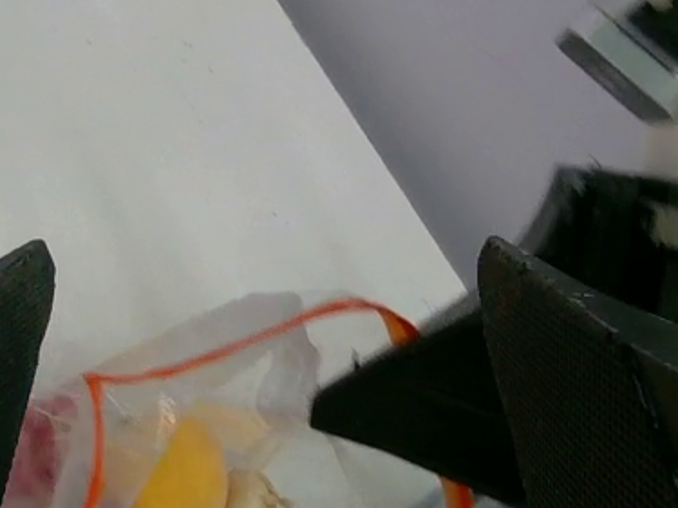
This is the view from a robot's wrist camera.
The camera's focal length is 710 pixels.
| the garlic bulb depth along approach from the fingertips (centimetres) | 4.2 |
